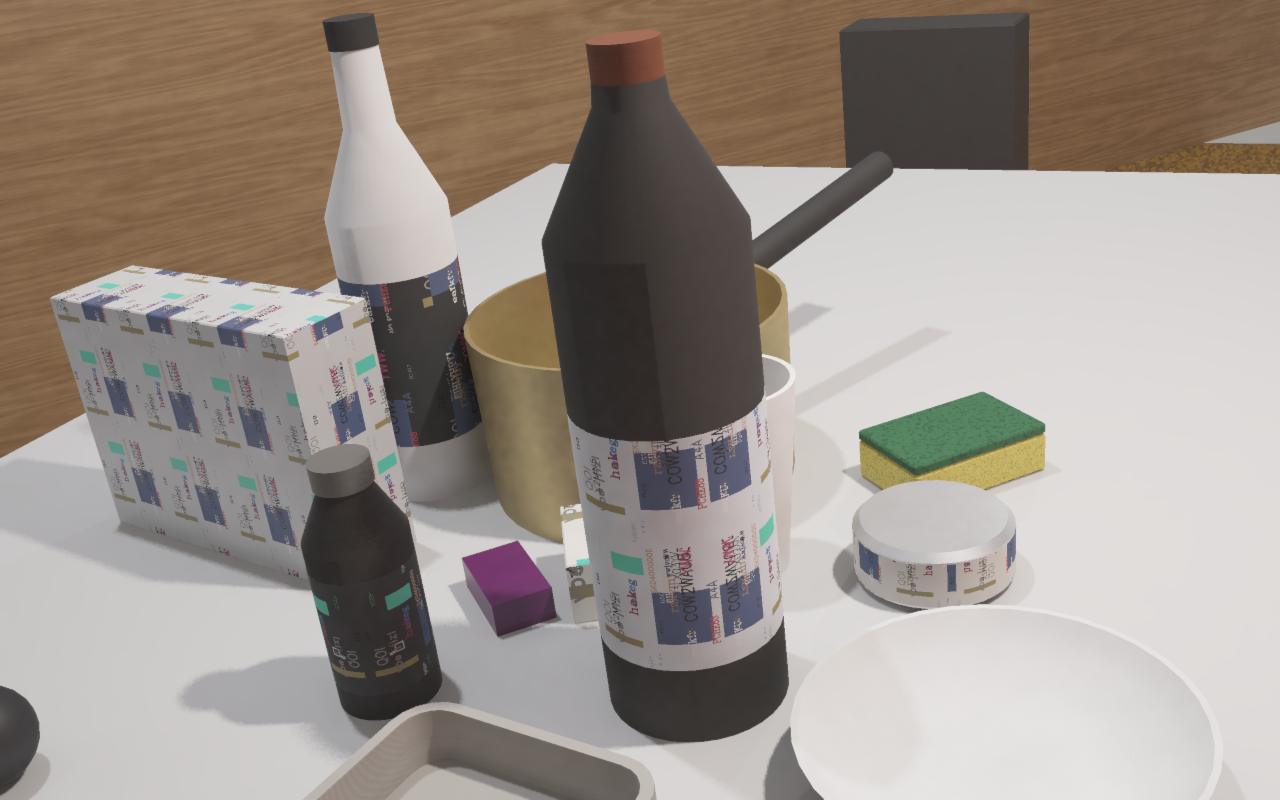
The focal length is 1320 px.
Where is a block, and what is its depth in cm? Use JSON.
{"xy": [509, 588], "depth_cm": 71.0}
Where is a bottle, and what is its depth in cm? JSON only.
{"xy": [367, 589], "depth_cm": 61.9}
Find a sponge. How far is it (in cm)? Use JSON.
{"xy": [955, 444], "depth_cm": 77.6}
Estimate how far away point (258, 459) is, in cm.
75.7
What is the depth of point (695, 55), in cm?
368.6
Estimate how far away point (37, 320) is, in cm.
314.2
